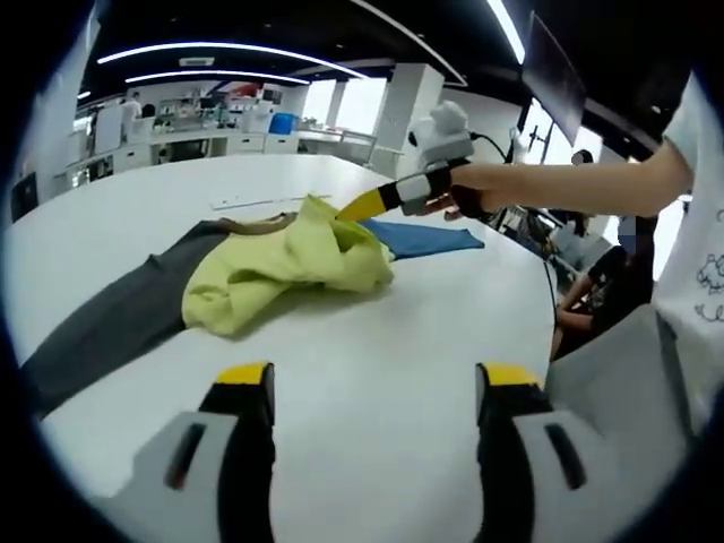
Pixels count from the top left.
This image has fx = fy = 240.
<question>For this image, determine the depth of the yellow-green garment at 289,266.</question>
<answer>Approximately 23.0 cm.</answer>
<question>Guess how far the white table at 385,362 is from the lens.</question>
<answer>The camera is 21.1 cm from the white table at 385,362.</answer>
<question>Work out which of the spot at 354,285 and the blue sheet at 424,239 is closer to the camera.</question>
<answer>I'd say the spot at 354,285.</answer>
